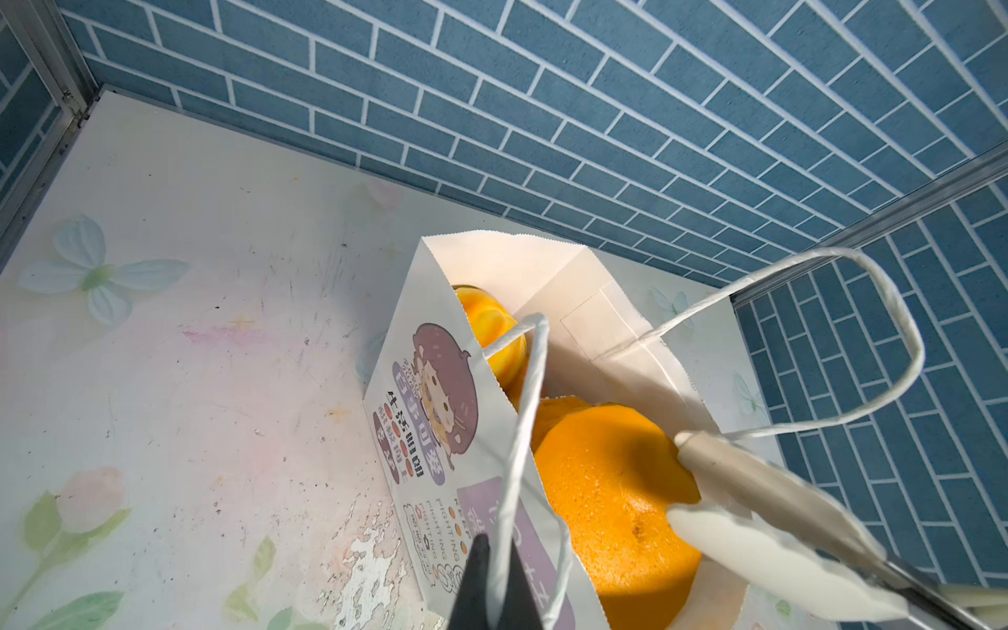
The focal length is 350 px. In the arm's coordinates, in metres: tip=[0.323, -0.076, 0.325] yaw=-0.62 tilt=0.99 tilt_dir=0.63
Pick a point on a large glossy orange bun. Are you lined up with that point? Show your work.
Large glossy orange bun: at (614, 475)
Where the gripper would land if it went straight down: (349, 532)
Error right in the image ≈ 0.089 m
Error up in the image ≈ 0.025 m
Image right, in the arm's axes = (cos(yaw), sin(yaw)) = (cos(-0.62), sin(-0.62)) = (0.814, -0.581)
Image up, in the arm's axes = (-sin(yaw), cos(yaw)) = (0.581, 0.814)
Move = error right × image right + error up × image up = 0.089 × (0.814, -0.581) + 0.025 × (0.581, 0.814) = (0.087, -0.031) m
New position = tip + move = (0.323, -0.076) + (0.087, -0.031) = (0.410, -0.107) m
Distance to move = √(0.087² + (-0.031)²) = 0.092 m
Lined up (within 0.02 m)? 0.092 ≥ 0.02, so no
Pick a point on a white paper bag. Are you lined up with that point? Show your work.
White paper bag: at (442, 414)
Where the gripper would land if it went straight down: (349, 532)
Error right in the image ≈ 0.005 m
Error up in the image ≈ 0.049 m
Image right, in the arm's axes = (cos(yaw), sin(yaw)) = (cos(-0.62), sin(-0.62)) = (0.814, -0.581)
Image up, in the arm's axes = (-sin(yaw), cos(yaw)) = (0.581, 0.814)
Move = error right × image right + error up × image up = 0.005 × (0.814, -0.581) + 0.049 × (0.581, 0.814) = (0.033, 0.037) m
New position = tip + move = (0.323, -0.076) + (0.033, 0.037) = (0.356, -0.039) m
Distance to move = √(0.033² + 0.037²) = 0.050 m
Lined up (within 0.02 m)? 0.050 ≥ 0.02, so no
